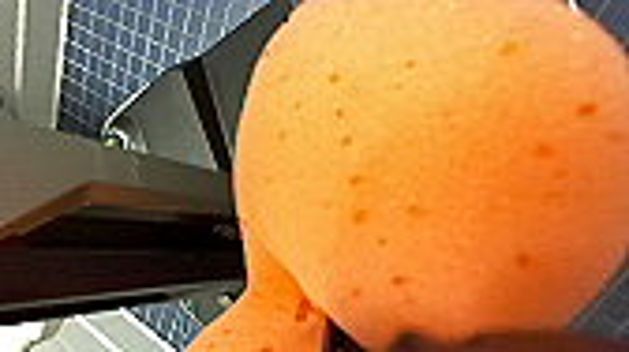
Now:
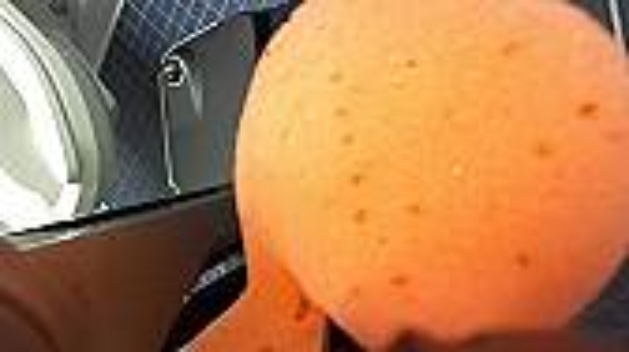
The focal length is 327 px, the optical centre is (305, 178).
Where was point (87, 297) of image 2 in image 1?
out of view
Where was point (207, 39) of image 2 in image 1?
[142, 102]
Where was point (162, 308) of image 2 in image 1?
out of view
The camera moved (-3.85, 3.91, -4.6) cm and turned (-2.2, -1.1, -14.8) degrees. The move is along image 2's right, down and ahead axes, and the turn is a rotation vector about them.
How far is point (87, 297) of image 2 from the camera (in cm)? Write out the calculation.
Match in image 1: out of view, so can't triangulate
Estimated depth ≈ 12.3 cm
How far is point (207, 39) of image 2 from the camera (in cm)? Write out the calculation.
Match in image 1: (142, 102)
Lens distortion: small
Without the rotation = (142, 102) rotated by (2.2, 1.1, 14.8) degrees = (174, 51)
Shift in x = 174 - 207 = -33 px
Pixels from centre = 174 - 305 = -131 px
Depth = (focal length × move right - pixels from centre × move ahead) / shift = (327 × (-3.85) - (-131) × (-4.6)) / (-33) = (-1258.95 - 602.6) / (-33) = -1861.55 / (-33) = 56.4 cm
